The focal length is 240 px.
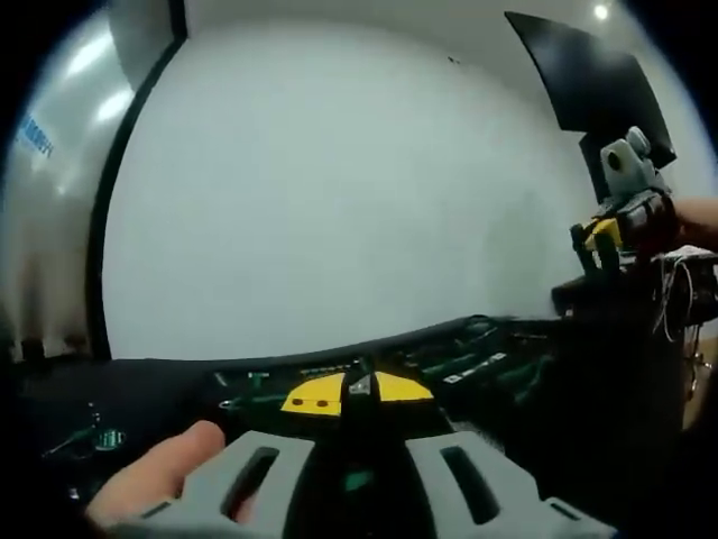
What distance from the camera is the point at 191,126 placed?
53.1 cm

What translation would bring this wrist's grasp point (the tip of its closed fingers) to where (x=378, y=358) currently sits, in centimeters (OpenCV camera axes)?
(2.7, 9.2, 22.9)

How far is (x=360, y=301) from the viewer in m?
0.653

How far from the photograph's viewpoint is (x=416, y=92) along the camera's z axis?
2.763 ft

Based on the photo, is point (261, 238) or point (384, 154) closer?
point (261, 238)

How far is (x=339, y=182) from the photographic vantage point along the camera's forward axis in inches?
26.53

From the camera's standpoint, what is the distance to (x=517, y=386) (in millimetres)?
167

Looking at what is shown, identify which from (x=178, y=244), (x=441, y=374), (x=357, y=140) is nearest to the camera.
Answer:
(x=441, y=374)

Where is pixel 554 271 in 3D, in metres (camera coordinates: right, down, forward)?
(1.082, 0.016, 1.016)

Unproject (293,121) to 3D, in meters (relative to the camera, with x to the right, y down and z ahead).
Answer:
(-0.229, -0.481, 0.648)

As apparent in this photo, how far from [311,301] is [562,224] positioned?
1.576 metres

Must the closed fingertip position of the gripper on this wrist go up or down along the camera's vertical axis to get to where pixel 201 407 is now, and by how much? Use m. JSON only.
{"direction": "down", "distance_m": 0.097}

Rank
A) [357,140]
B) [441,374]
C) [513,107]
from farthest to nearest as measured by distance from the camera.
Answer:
[513,107] > [357,140] > [441,374]

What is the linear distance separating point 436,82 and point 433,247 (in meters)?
0.922

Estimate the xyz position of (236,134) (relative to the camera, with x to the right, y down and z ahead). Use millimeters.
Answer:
(-402, -424, 584)

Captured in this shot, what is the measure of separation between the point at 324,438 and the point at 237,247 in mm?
607

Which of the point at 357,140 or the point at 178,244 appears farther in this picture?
the point at 357,140

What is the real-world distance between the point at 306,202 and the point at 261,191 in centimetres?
13.5

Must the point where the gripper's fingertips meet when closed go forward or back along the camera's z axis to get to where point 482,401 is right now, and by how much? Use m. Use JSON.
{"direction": "forward", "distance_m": 0.038}

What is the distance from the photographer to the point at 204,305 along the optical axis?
1.684 feet

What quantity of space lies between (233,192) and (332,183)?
29.1cm

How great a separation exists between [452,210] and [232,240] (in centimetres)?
72.6

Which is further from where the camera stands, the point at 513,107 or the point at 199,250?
the point at 513,107

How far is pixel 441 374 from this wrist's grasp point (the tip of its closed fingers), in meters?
0.175

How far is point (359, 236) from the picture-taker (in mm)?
674

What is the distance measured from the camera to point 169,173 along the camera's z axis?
50.3 cm

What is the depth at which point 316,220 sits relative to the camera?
639 mm
